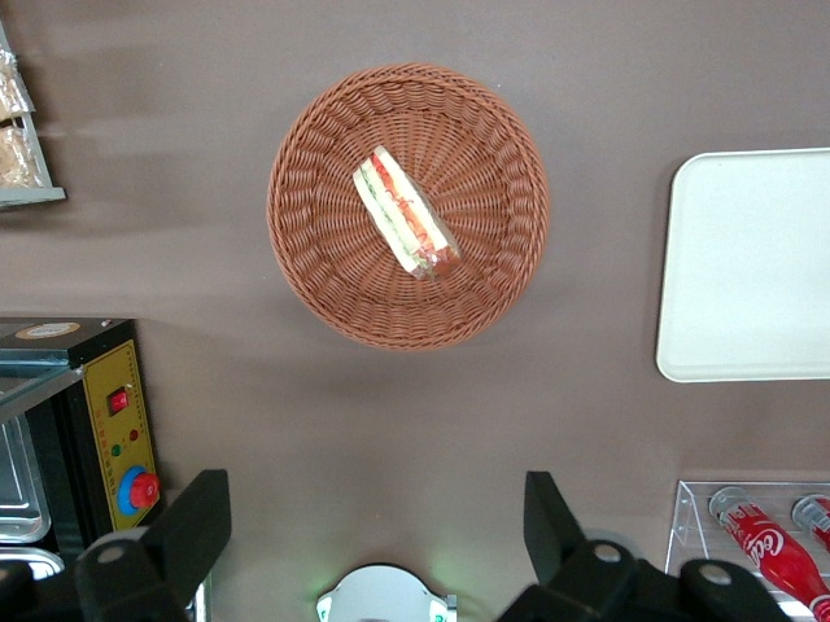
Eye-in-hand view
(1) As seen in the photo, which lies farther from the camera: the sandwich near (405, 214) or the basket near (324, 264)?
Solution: The basket.
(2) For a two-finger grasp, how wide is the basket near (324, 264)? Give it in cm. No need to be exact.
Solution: 29 centimeters.
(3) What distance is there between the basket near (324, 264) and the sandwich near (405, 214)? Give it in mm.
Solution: 144 millimeters.
